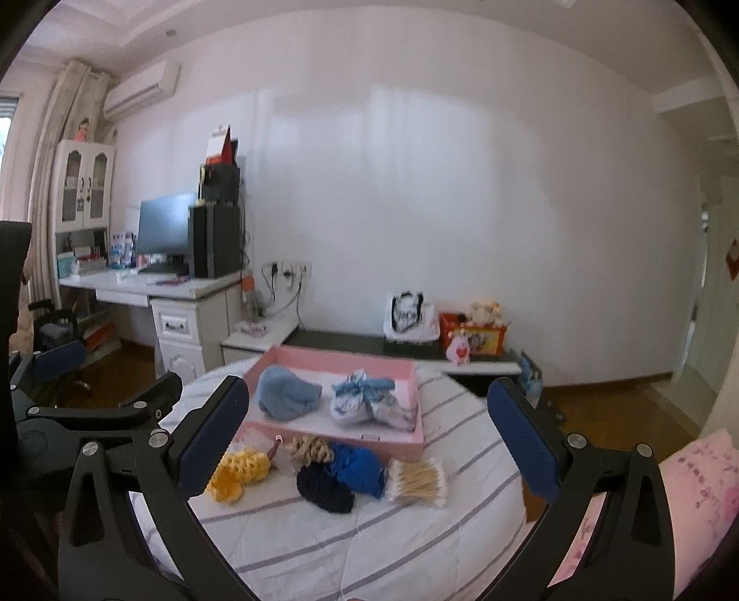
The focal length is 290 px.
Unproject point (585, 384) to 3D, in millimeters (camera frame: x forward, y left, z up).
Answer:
(1731, -1767, -668)

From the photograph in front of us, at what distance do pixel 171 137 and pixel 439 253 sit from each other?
233.7 cm

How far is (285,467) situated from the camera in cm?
32.4

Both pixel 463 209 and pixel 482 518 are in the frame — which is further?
pixel 463 209

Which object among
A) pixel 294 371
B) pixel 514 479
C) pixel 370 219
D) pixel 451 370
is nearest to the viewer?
pixel 514 479

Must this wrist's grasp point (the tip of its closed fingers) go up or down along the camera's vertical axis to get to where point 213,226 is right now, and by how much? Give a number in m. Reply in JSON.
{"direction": "up", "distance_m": 0.468}

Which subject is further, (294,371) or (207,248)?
(207,248)

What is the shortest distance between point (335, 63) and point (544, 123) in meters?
1.460

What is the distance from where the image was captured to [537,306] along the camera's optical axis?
5.407 ft

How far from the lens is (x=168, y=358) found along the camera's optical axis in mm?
1374

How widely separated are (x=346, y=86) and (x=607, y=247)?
211.1 centimetres

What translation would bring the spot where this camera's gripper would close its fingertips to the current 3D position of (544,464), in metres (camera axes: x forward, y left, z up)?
(-0.068, -0.051, -0.011)

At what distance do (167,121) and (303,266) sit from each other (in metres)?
1.892

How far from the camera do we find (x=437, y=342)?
5.229ft

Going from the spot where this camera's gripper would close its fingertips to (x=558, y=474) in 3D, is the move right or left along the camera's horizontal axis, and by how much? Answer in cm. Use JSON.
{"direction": "right", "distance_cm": 5.2}

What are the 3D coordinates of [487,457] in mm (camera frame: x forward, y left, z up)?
(369, -187, -242)

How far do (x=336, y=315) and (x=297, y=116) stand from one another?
1.349 meters

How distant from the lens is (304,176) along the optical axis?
163.2cm

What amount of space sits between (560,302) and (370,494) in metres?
1.885

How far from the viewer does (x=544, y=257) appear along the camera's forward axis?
156.9 cm

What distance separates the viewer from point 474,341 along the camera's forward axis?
1505mm

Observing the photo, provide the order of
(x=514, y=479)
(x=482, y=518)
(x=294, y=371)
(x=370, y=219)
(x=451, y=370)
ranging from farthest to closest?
(x=370, y=219) → (x=451, y=370) → (x=294, y=371) → (x=514, y=479) → (x=482, y=518)

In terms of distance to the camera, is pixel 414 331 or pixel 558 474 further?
pixel 414 331

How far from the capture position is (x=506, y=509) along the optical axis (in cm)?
26.5

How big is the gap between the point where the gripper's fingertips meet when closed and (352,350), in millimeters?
1478

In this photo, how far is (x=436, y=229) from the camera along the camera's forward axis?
5.311 feet

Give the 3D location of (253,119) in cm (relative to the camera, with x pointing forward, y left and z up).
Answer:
(157.4, 78.9, 127.4)
